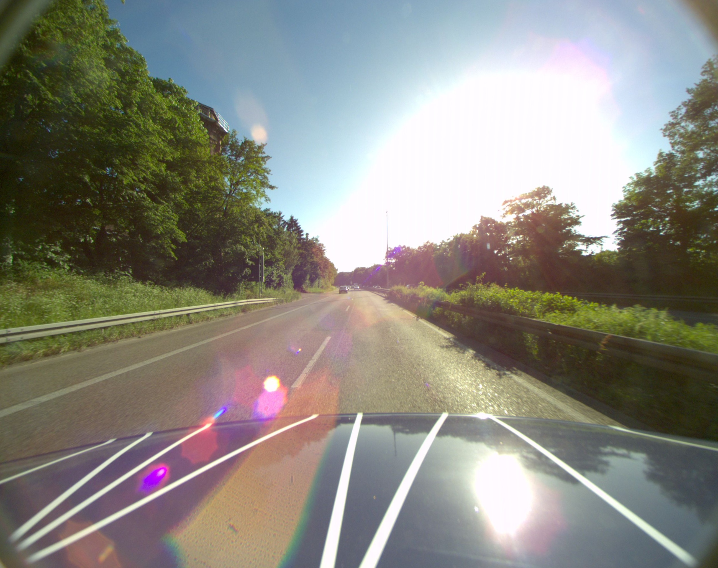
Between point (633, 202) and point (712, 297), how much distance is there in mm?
8102

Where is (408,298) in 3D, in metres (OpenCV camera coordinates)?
(3.59, 0.88, 18.87)

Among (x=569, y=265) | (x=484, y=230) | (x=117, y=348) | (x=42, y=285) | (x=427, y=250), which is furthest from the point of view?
(x=427, y=250)

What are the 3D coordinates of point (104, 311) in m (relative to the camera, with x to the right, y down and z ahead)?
(-10.47, 1.01, 10.32)

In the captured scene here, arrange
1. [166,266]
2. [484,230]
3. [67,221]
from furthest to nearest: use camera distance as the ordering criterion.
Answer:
1. [484,230]
2. [166,266]
3. [67,221]

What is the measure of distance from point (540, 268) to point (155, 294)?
36080mm

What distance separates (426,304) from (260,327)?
8.01 metres

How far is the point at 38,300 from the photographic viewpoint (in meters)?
8.57

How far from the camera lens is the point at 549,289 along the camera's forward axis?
89.9 ft

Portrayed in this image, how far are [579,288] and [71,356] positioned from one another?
112ft

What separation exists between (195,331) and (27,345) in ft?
14.7

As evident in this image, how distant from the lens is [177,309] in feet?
42.4

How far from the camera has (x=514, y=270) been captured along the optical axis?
1329 inches

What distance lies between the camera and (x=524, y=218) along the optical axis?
35.7 meters

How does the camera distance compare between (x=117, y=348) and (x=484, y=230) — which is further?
(x=484, y=230)

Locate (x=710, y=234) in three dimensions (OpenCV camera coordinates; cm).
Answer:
(2313, -345, 1668)

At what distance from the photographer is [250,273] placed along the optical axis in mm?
21990

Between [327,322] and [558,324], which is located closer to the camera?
[558,324]

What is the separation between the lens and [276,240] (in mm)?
27169

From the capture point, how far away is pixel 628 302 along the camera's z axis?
649 inches

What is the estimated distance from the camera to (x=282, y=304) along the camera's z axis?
24.2m

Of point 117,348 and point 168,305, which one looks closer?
point 117,348

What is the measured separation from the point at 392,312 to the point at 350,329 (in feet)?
18.5
